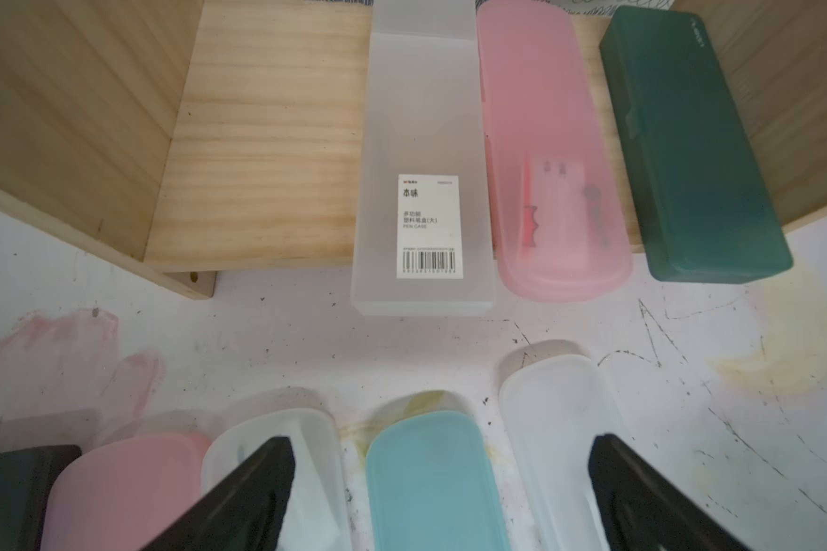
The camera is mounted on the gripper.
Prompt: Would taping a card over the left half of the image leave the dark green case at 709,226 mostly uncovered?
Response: Yes.

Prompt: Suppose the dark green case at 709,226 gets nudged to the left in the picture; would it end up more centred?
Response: Yes.

